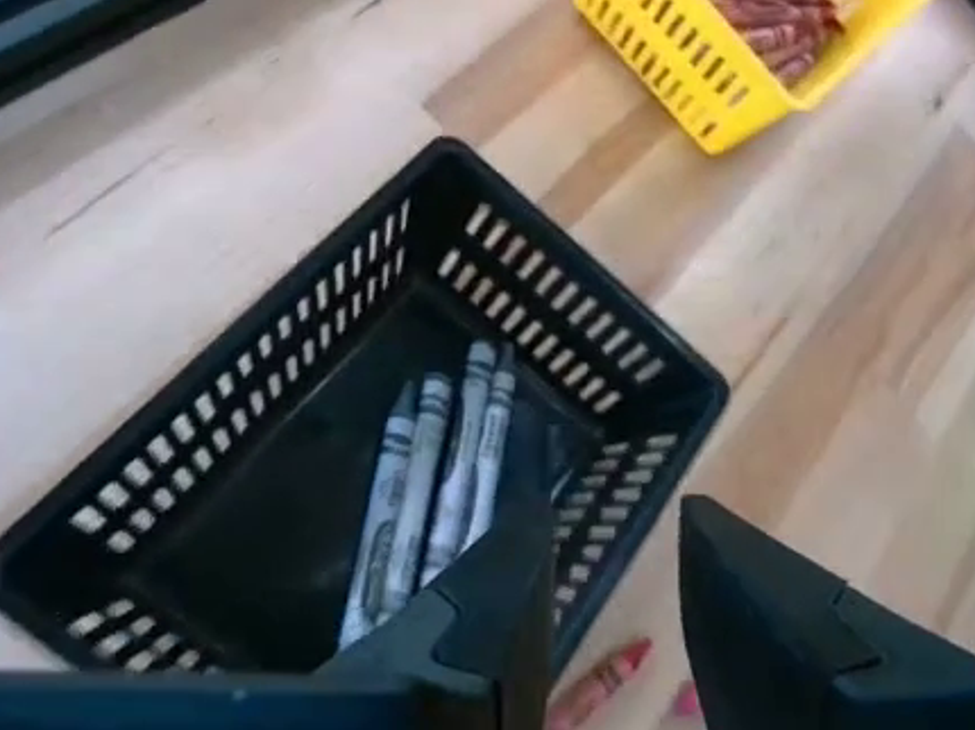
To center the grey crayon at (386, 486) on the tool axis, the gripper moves 0.061m to the left and 0.042m down.
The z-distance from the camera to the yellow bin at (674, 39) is 0.276m.
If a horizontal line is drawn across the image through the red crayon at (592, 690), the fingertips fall above it.
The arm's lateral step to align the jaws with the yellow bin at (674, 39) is 0.034m to the right.
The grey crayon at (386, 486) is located 0.124m from the end effector's fingertips.
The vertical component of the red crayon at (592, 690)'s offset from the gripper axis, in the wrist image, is 0.109m down.
